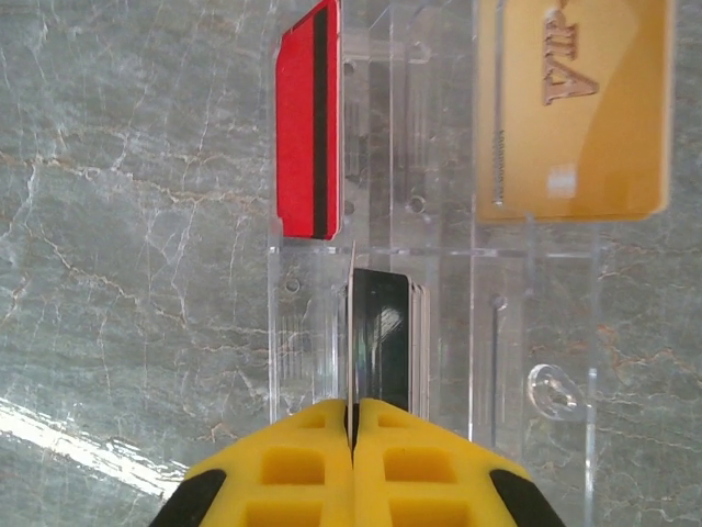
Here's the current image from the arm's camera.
Check which of the point at (332,158) and the point at (669,30) is farther from the camera. Reply in plain English.
Answer: It would be the point at (332,158).
What's the front-to-back distance from the point at (304,23) to the point at (627,239), relative to the camera? Answer in m. Reply in plain English.
Answer: Around 0.072 meters deeper.
Give the depth of the point at (127,246) relative to the camera. Answer in m. Reply in plain English.
Answer: Roughly 0.199 meters from the viewpoint.
Based on this photo, what's the distance between the point at (627,239) and the point at (669,30)? Answer in m. Reply in plain English.
Answer: approx 0.161 meters
Camera-to-point at (221,412) range? Answer in m. Reply in plain English.
Answer: Looks like 0.210 meters.
What is the depth value of the point at (236,259)? Answer in m. Reply in plain English.
Answer: Roughly 0.208 meters.
Length of the straight line joining the point at (332,158) and the point at (304,23)? Answer in m. Reply in plain English.
Answer: Straight line: 0.062 meters.
